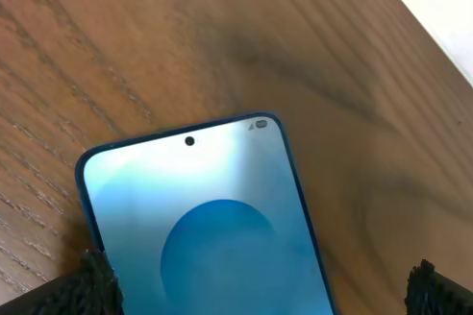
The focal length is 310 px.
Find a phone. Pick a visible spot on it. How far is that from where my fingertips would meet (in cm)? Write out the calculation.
Where the fingertips would meet: pixel (257, 283), depth ≈ 9.5 cm
Phone: pixel (191, 193), depth ≈ 10.9 cm
Forward = object depth − fingertip depth = 10.9 − 9.5 = 1.4 cm
Right of the fingertips ≈ -2.3 cm
Down from the fingertips ≈ -2.7 cm
Total distance = √(forward² + right² + down²) = √(1.4² + (-2.3)² + (-2.7)²) = 3.8 cm
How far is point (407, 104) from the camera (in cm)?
16.7
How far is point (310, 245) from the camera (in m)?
0.124
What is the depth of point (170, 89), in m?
0.119
